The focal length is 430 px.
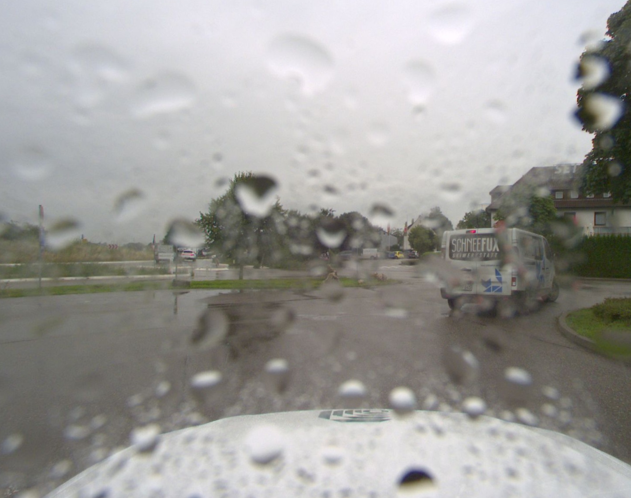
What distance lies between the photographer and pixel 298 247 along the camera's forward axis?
173ft

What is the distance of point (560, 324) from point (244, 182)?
17.5 metres

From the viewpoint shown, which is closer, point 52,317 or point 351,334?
point 351,334

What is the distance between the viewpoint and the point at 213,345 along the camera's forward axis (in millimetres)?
6774

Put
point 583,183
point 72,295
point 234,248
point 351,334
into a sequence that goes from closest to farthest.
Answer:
point 351,334 → point 583,183 → point 72,295 → point 234,248

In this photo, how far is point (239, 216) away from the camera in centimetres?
2142

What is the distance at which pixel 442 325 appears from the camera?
807 centimetres

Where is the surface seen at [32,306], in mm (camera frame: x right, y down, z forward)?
(-7251, 1461, 11687)

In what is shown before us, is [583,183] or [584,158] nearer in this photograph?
[584,158]

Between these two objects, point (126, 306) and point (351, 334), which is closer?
point (351, 334)

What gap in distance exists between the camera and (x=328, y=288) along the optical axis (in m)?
18.1

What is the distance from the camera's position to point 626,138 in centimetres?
847

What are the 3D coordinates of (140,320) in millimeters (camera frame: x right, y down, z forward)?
(-3710, 1509, 9519)

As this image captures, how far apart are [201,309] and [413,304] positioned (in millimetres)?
5660

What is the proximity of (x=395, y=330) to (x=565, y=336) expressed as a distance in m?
2.91

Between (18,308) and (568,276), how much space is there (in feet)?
102

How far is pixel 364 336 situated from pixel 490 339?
3.40m

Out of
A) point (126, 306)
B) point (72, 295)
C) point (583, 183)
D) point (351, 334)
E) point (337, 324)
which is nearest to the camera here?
point (351, 334)

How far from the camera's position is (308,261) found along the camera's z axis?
48.4 metres

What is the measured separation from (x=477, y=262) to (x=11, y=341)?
29.3 feet

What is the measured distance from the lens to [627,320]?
23.8ft

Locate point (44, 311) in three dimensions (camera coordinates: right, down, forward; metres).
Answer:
(-6.34, 1.47, 10.66)

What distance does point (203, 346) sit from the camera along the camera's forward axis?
22.0 ft
